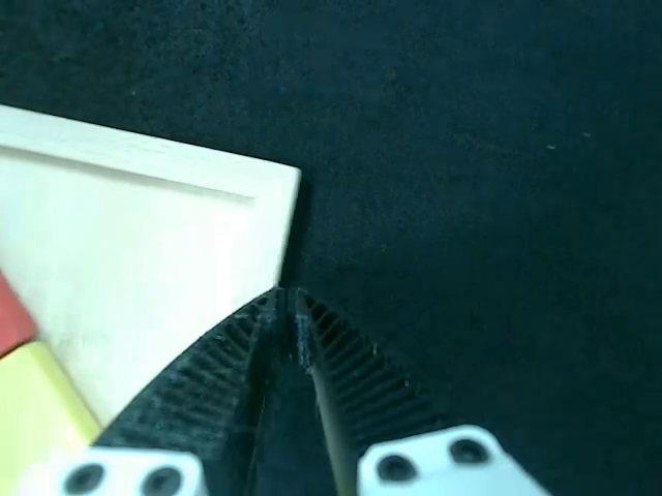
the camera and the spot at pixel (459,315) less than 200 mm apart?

Yes.

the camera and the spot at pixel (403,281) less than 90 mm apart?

No.

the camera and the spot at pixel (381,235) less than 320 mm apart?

Yes.

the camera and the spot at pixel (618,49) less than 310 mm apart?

Yes.

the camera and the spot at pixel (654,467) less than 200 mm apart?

Yes.

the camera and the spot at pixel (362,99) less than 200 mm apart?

Yes.

